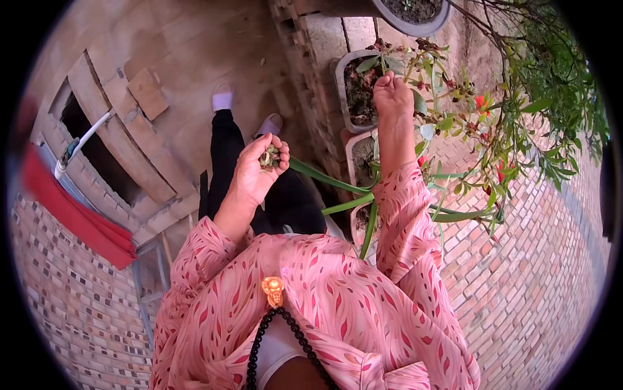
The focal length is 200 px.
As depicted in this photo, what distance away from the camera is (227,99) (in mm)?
747

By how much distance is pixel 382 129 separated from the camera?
0.941 feet

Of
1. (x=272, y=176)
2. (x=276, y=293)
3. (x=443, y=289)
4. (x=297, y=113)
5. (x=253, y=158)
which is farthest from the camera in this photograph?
(x=297, y=113)

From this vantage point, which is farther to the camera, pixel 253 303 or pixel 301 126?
pixel 301 126

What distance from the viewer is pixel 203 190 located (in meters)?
0.479

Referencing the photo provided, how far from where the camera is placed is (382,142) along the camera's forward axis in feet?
0.953

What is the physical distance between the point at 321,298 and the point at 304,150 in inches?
40.42

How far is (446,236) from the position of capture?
0.957 meters

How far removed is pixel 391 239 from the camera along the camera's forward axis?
0.280 m

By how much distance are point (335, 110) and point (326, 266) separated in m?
0.528

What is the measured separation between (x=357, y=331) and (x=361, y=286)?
0.055m

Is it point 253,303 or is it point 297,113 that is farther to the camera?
point 297,113

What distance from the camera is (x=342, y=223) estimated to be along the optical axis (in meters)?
0.992

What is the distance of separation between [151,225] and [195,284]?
114.2 centimetres

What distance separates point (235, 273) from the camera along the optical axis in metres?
0.203

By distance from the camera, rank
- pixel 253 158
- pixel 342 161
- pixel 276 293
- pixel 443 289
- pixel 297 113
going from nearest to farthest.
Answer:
pixel 276 293
pixel 443 289
pixel 253 158
pixel 342 161
pixel 297 113

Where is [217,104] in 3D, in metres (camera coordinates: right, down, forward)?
(-0.402, -0.378, 0.728)

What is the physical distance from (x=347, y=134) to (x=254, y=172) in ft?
1.535

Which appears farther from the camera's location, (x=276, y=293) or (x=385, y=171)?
(x=385, y=171)

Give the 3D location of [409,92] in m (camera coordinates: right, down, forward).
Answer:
(0.161, -0.165, 0.271)

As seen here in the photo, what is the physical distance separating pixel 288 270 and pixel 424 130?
301mm

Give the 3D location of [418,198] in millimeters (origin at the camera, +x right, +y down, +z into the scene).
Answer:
(161, 9, 270)

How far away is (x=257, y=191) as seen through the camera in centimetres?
29.3
